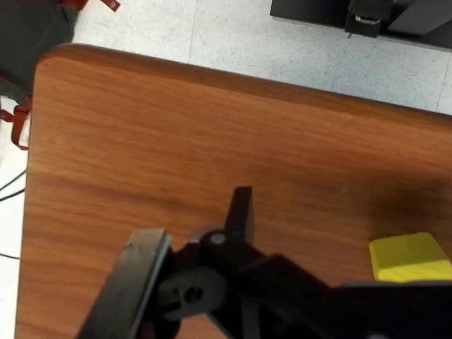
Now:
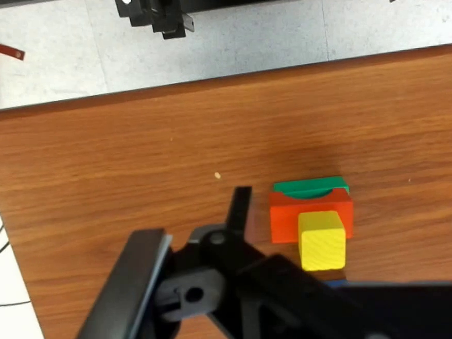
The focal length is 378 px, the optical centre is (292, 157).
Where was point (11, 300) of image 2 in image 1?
[1, 249]
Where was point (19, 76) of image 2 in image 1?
[105, 26]
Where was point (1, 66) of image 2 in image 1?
[91, 10]
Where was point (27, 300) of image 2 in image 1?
[17, 257]
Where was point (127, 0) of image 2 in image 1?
out of view
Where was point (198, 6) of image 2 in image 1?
[316, 18]
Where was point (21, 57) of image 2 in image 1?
[114, 8]
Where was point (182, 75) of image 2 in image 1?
hidden
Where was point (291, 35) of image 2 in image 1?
[401, 81]
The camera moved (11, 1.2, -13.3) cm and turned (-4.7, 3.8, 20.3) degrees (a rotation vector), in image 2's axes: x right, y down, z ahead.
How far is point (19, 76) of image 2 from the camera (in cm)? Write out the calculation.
In image 1: (105, 26)
Lens distortion: small
With the camera's turn undone = (105, 26) rotated by (4.7, -3.8, -20.3) degrees = (25, 68)
Shift in y = 68 - 76 = -8 px, too small to triangulate
Depth ≈ 101.0 cm
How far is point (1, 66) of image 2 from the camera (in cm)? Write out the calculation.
In image 1: (91, 10)
Lens distortion: small
With the camera's turn undone = (91, 10) rotated by (4.7, -3.8, -20.3) degrees = (4, 57)
Shift in y = 57 - 66 = -9 px, too small to triangulate
Depth ≈ 99.8 cm
